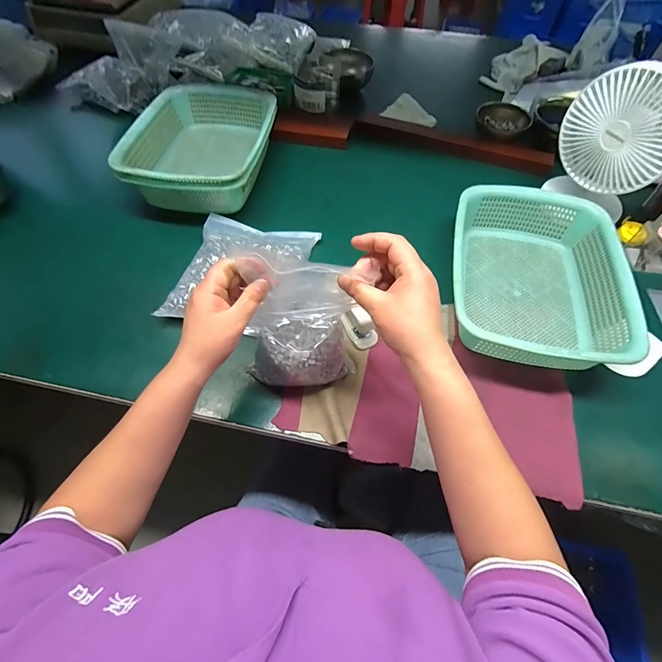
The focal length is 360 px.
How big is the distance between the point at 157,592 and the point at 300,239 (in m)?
0.47

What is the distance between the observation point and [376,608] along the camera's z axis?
24.3 centimetres

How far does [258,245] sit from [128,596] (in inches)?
17.53

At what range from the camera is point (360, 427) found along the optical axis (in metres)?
0.44

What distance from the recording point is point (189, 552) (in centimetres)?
27.8

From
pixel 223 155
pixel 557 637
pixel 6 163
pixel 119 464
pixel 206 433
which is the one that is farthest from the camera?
pixel 6 163

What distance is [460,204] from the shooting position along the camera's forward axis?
0.54m

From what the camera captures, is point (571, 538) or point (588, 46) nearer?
point (588, 46)

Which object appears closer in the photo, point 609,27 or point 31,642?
point 31,642

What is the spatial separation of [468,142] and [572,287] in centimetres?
39.1

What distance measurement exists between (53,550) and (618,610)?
1211 mm

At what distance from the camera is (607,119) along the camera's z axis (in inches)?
20.32

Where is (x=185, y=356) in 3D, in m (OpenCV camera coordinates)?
(-0.136, 0.024, 0.334)

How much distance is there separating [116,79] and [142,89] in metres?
0.10

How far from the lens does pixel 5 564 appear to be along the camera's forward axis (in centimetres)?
25.7

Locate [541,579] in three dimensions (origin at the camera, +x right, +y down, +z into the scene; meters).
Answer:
(0.151, 0.178, 0.256)

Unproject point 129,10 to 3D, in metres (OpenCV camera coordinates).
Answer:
(-0.489, -0.776, 0.867)

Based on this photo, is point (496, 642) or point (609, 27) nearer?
point (496, 642)

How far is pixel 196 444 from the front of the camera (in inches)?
20.95

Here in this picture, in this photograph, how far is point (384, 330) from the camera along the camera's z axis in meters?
0.32

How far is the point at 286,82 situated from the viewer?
765 millimetres

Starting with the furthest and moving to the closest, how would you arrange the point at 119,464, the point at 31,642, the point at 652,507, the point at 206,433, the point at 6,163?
1. the point at 6,163
2. the point at 206,433
3. the point at 652,507
4. the point at 119,464
5. the point at 31,642

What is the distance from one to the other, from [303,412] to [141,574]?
226mm
